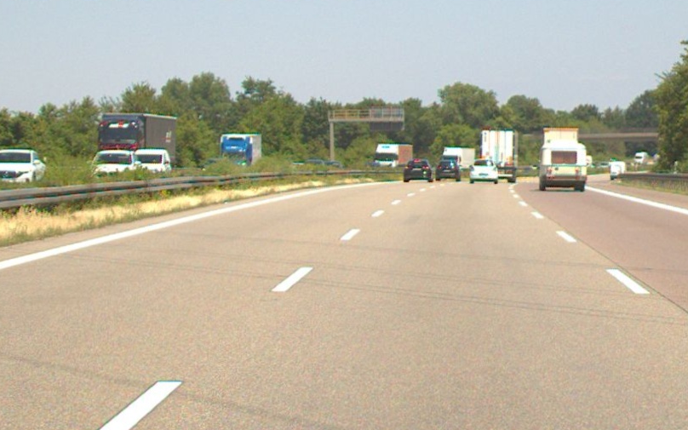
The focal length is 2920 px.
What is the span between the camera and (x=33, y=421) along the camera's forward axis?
16.3 m

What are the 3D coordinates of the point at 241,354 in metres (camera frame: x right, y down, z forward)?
(-0.75, 1.02, 21.50)

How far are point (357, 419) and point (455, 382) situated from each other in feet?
9.42

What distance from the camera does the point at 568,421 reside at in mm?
16596

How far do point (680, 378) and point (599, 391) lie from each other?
1.33 m

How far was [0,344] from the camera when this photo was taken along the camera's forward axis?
22.5 meters

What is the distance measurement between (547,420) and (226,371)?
3575 mm

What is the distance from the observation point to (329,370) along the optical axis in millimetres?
19830

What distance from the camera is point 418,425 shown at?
16.0 metres

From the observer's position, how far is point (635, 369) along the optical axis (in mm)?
20125

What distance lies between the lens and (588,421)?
54.2ft

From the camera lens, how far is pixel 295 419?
16613 mm

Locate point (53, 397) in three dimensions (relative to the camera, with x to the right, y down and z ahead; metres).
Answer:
(-1.77, 1.10, 17.90)

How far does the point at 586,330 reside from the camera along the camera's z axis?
970 inches

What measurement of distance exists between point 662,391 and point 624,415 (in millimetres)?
1538

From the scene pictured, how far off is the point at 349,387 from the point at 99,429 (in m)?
3.36

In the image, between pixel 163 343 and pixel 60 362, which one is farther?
pixel 163 343

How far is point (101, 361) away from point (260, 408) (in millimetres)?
3542

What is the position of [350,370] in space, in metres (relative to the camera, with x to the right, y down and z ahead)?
(0.04, 1.05, 19.86)
